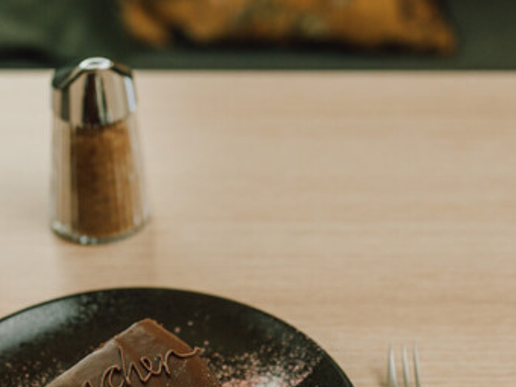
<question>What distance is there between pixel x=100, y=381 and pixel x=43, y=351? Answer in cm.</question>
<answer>7.5 centimeters</answer>
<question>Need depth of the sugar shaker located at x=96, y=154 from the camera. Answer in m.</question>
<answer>0.971 meters</answer>
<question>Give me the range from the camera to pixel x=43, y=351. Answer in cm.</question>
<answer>89.5 centimeters</answer>
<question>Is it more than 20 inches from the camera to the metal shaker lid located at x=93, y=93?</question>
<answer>yes</answer>
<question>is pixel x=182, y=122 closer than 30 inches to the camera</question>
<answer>no</answer>
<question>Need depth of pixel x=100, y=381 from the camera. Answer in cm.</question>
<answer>82.8 centimeters</answer>
